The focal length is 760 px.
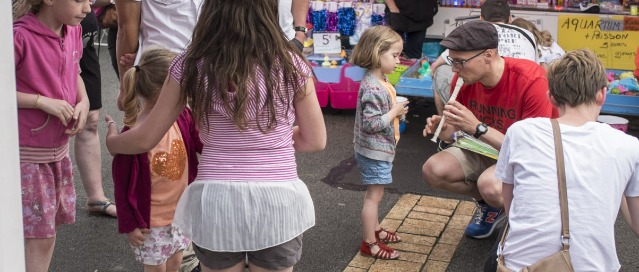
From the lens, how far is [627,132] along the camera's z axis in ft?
21.3

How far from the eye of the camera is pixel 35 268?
2725 mm

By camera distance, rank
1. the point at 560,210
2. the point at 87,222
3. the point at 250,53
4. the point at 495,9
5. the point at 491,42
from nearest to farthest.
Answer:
the point at 250,53, the point at 560,210, the point at 491,42, the point at 87,222, the point at 495,9

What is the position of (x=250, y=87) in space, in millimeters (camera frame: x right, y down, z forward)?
(-202, -143, 2244)

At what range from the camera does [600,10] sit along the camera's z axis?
7396 millimetres

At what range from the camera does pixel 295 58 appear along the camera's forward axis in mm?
2338

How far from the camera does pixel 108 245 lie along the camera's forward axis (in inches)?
163

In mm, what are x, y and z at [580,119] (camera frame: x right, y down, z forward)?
(940, -58, 2815)

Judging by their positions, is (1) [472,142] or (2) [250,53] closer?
(2) [250,53]

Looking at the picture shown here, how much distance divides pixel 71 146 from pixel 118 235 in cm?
192

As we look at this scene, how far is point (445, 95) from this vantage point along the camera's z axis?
4.95 metres

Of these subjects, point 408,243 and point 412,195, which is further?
point 412,195

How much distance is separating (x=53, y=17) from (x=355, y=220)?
242cm

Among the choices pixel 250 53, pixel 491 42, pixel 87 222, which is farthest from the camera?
pixel 87 222

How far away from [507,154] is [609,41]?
4878mm

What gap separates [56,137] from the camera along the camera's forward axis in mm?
2703

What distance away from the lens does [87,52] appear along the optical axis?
4163mm

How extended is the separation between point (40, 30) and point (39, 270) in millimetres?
869

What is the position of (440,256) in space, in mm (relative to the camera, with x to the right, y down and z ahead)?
(636, 634, 4059)

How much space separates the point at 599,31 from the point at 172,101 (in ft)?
19.4

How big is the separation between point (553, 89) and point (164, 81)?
1.42m

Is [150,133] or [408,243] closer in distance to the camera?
[150,133]

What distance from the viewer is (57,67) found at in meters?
2.72
